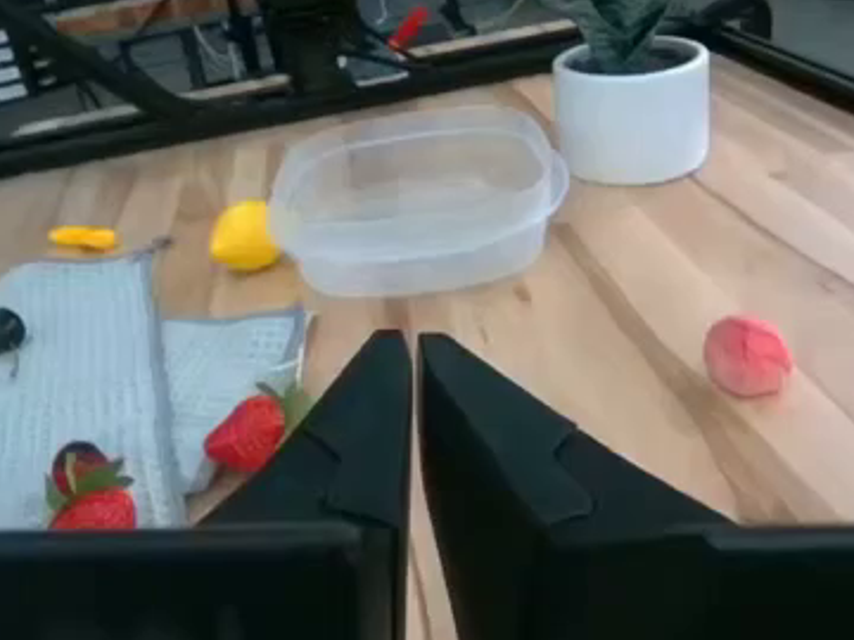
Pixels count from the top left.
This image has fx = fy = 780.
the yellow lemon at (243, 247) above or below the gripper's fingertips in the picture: above
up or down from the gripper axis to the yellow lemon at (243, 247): down
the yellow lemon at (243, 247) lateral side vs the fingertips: left
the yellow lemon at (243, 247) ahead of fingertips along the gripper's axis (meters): 0.328
